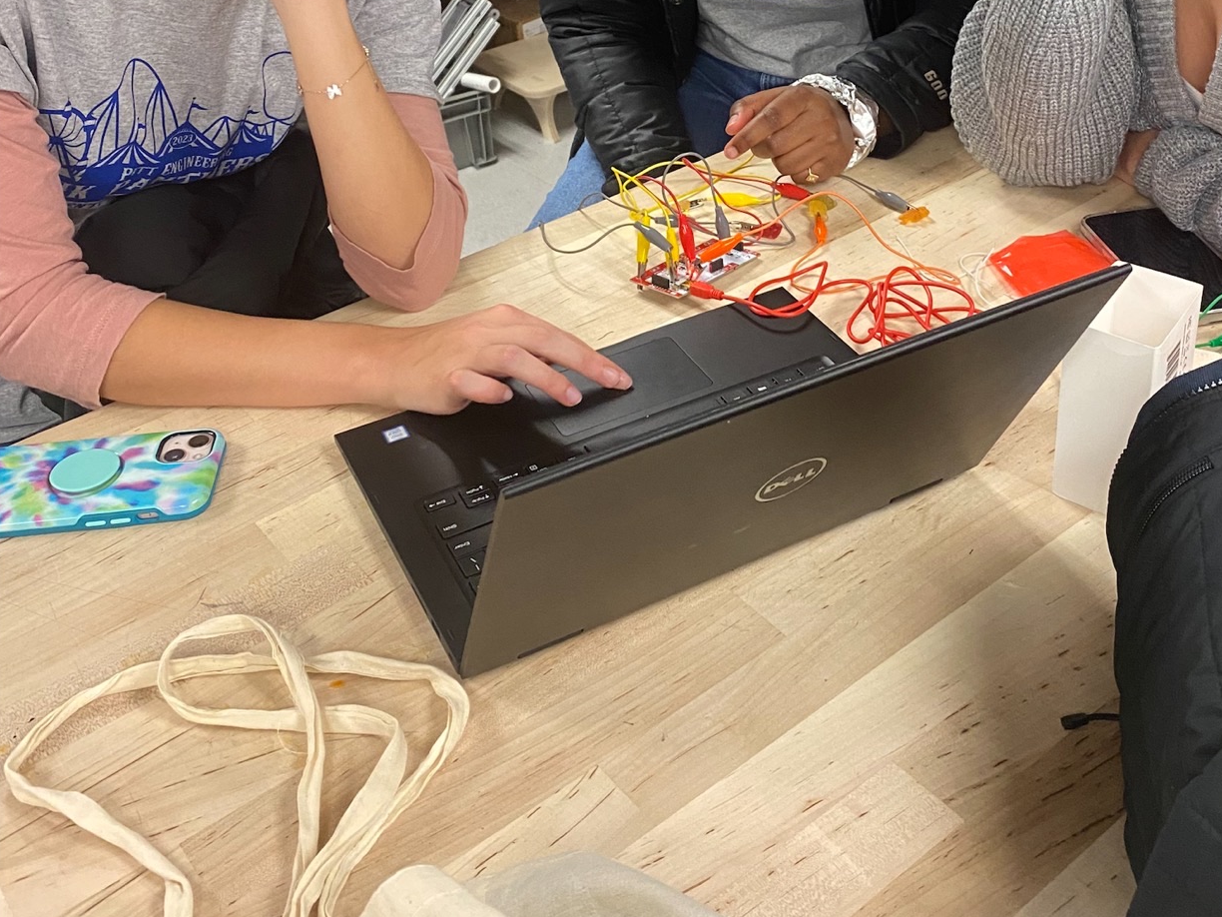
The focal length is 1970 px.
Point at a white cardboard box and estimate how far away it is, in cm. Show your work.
Location: (1118, 377)
Edges: (1060, 496), (1168, 277)
Apparent size = sqrt((1168 - 1060)^2 + (496 - 277)^2) = 244 px
Real size ≈ 12.6 cm
Depth = focal length * real size / apparent size = 1970 * 12.6 / 244 = 101.7 cm
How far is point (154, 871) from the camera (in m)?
0.846
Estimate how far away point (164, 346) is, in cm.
109.1
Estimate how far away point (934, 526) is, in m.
1.013
